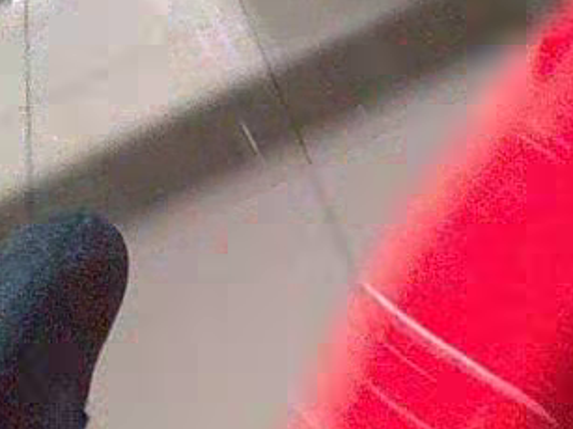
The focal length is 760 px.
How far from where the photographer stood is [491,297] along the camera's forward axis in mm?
87

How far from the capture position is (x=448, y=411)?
8.0 cm

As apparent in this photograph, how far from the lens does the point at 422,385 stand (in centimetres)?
8.2

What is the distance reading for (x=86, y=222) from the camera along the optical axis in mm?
95
